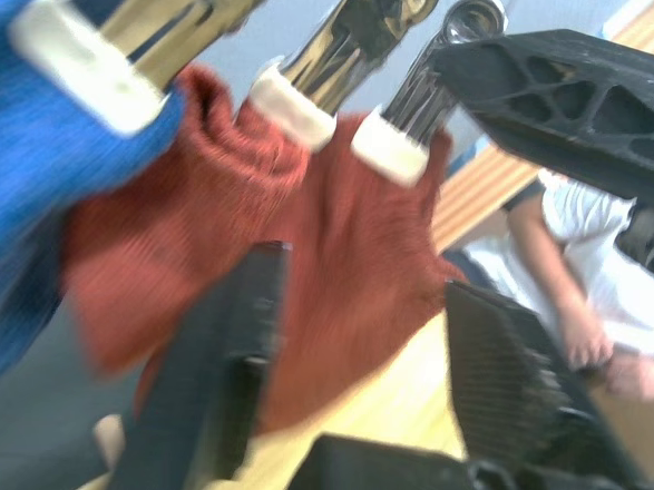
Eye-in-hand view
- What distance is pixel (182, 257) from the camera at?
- ~4.1 in
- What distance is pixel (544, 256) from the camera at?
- ~34.6 in
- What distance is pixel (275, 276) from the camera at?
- ~3.2 in
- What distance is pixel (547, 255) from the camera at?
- ~34.6 in
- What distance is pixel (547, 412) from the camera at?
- ~2.5 in
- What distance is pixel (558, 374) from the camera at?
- ~2.6 in
